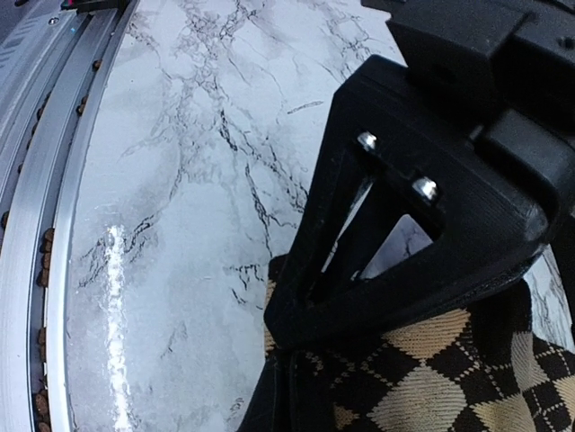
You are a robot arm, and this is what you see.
As far as I can tell, pixel 420,100 is 6.4 centimetres from the camera.
Compared with pixel 296,310, pixel 317,33 is farther from the lens by 14.9 centimetres.
Pixel 193,350 appears at a camera distance of 10.1 centimetres.
The camera depth at pixel 118,393 is 8.7 centimetres.
The distance from the camera to pixel 336,333 is 7.6 centimetres.
